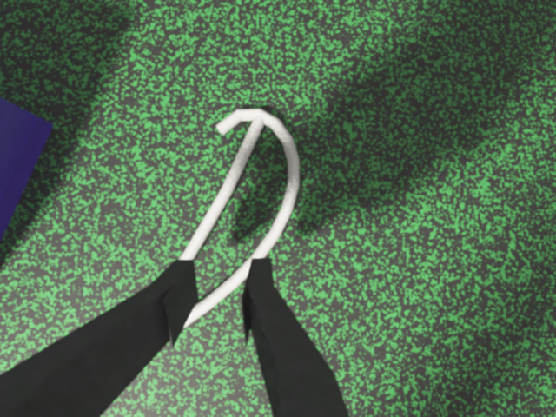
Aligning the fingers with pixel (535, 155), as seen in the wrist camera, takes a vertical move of 48 mm up.
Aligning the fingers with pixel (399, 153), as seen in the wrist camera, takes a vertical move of 50 mm up.
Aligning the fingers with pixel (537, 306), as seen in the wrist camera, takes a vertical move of 35 mm down.
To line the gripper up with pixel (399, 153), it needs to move 94 mm to the right.
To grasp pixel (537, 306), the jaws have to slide right.
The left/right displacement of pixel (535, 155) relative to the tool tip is 178 mm to the right.
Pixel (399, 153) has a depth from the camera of 167 mm.
